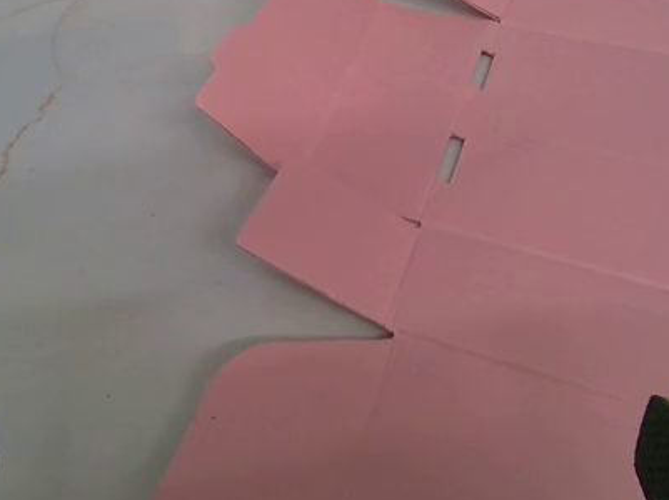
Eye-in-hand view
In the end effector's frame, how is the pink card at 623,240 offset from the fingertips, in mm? 90 to the right; 23 down; 95 forward
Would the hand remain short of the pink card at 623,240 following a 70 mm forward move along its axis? yes
